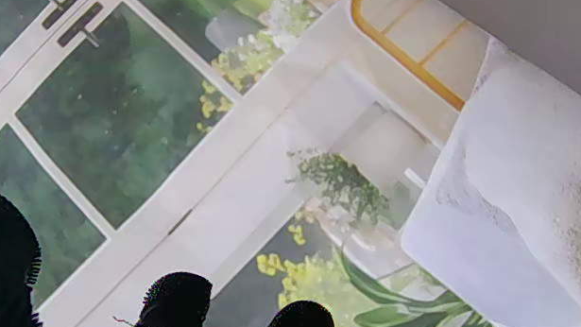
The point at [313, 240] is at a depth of 544 mm.
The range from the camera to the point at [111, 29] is 631 mm.
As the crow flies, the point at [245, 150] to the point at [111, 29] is 241 mm.
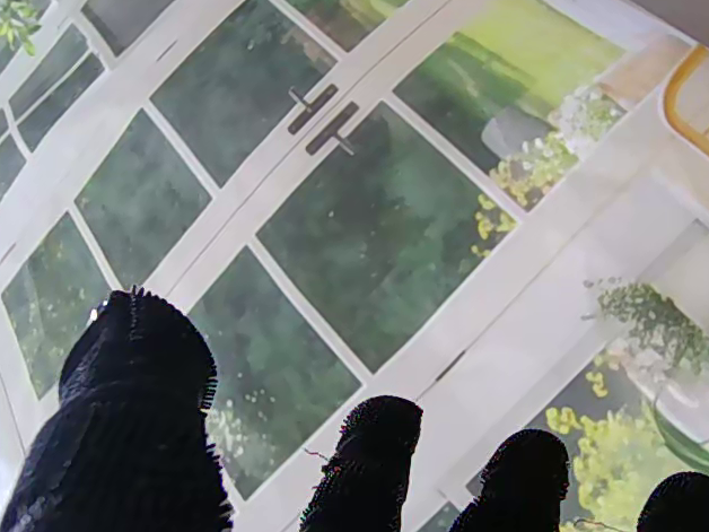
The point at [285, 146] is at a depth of 711 mm.
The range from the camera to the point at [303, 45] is 735 mm.
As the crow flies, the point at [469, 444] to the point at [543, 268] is 171 mm.
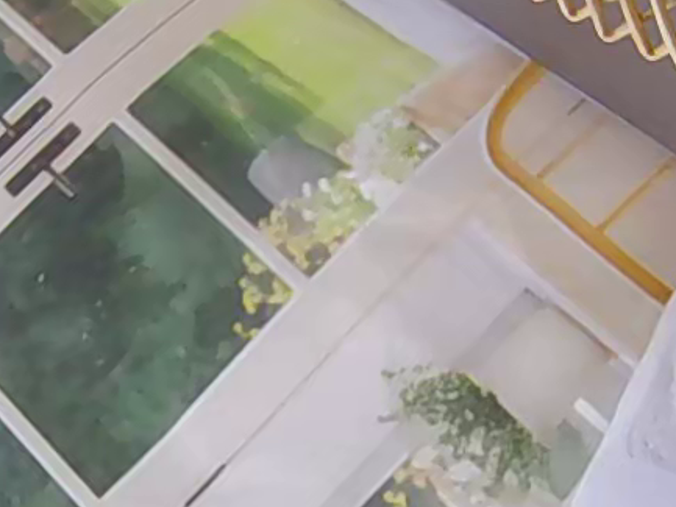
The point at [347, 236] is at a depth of 592 mm.
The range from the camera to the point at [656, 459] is 495 mm.
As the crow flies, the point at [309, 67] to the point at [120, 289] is 211 mm.
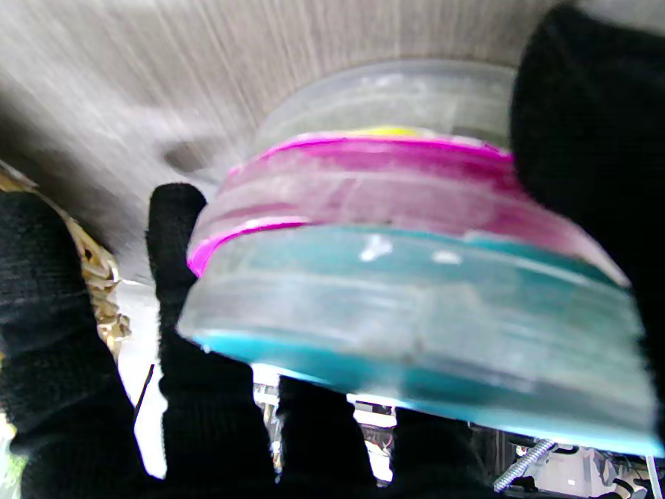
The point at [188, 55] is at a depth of 77 mm.
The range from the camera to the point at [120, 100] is 90 mm.
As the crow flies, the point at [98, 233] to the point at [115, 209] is 33 mm.
